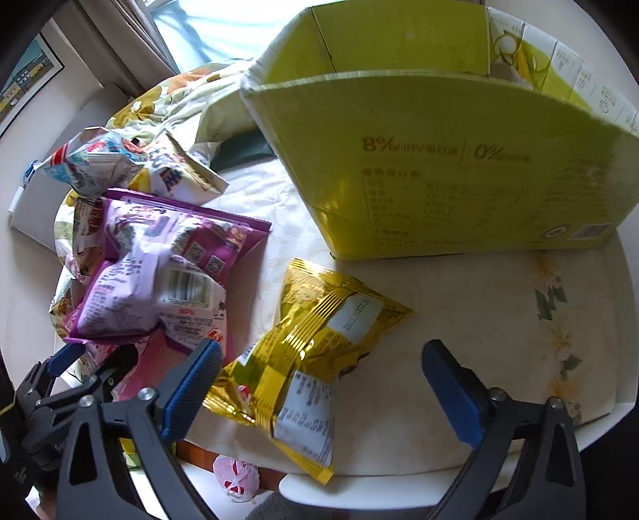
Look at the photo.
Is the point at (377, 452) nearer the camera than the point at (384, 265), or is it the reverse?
The point at (377, 452).
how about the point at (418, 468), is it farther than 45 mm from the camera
Yes.
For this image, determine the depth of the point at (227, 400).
Approx. 114 mm.
